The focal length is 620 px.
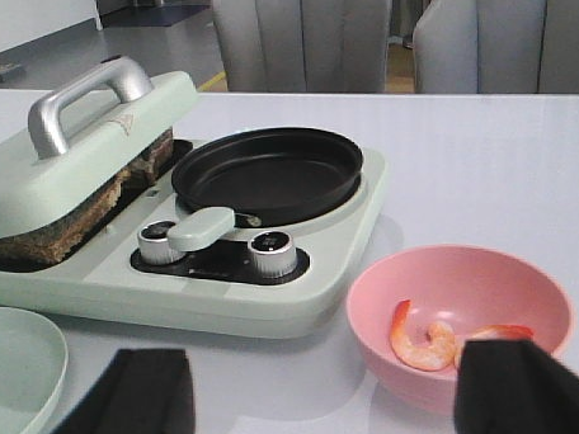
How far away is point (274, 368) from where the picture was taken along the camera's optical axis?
1.396 ft

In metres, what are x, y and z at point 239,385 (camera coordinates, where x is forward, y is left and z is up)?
(0.416, 0.033, -0.112)

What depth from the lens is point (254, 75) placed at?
5.807ft

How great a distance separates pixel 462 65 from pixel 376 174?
800 mm

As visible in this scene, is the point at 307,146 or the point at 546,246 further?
the point at 307,146

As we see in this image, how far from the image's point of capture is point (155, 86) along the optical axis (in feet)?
1.849

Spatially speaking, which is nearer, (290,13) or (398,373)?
(398,373)

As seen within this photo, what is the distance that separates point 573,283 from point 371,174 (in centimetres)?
18.3

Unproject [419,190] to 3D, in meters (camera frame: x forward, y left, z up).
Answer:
(0.633, -0.133, 0.027)

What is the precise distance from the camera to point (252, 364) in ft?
1.415

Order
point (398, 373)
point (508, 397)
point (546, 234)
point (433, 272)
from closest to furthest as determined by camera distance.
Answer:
point (508, 397) → point (398, 373) → point (433, 272) → point (546, 234)

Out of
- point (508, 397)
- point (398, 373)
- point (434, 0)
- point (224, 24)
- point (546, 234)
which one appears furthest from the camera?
point (224, 24)

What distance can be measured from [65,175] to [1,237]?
2.38 inches

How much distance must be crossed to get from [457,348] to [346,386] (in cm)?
7.7

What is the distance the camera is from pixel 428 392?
33.3cm

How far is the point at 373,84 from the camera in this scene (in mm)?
1714

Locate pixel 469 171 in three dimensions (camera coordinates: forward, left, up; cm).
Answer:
(66.0, -19.1, 4.8)

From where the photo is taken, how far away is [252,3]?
1723 mm

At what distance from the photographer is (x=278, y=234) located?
0.427 m

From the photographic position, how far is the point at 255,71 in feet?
5.807

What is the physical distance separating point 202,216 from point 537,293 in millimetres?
224

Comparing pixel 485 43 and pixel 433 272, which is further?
pixel 485 43

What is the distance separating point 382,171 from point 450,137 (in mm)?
236
